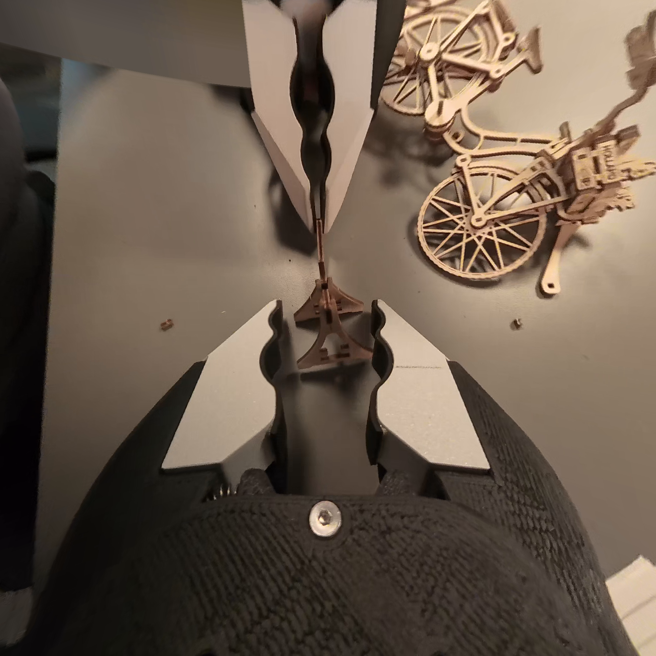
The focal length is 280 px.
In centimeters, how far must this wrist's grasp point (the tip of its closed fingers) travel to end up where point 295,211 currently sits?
7.2

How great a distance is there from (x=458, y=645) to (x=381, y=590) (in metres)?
0.011

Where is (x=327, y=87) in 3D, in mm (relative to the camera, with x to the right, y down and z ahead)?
(0, -122, 140)

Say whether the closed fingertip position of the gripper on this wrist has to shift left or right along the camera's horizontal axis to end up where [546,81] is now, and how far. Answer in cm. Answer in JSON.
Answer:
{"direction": "right", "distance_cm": 16.1}

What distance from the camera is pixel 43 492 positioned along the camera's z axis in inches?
5.34

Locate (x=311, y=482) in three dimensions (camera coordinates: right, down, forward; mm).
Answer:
(-8, 73, 130)

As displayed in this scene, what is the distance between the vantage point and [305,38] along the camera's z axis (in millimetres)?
144

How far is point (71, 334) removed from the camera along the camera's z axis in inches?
6.40

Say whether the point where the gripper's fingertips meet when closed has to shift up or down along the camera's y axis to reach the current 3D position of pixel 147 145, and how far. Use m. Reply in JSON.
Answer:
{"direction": "up", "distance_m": 0.125}

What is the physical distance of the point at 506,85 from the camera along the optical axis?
20.4cm

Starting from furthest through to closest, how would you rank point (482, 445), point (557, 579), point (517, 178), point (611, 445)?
point (517, 178) > point (611, 445) > point (482, 445) > point (557, 579)

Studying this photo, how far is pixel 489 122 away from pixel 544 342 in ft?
0.525

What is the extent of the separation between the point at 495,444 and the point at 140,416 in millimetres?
161

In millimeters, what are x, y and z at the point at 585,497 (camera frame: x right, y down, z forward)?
(113, 75, 121)

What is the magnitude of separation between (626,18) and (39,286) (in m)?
0.502

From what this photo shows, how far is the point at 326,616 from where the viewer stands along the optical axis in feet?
0.130

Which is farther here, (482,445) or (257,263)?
(257,263)

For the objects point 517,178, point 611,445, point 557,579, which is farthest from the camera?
point 517,178

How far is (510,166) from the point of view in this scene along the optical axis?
15.4cm

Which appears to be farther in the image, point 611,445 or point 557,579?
point 611,445

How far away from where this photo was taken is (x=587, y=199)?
0.442 feet

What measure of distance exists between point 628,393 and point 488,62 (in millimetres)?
194

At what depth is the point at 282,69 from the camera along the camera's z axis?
0.129 m

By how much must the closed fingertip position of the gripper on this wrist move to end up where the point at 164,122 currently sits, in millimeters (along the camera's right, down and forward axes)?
(-128, -148, 62)

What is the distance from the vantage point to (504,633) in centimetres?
3.8

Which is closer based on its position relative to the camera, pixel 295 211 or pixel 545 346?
pixel 545 346

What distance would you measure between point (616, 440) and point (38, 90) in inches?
93.88
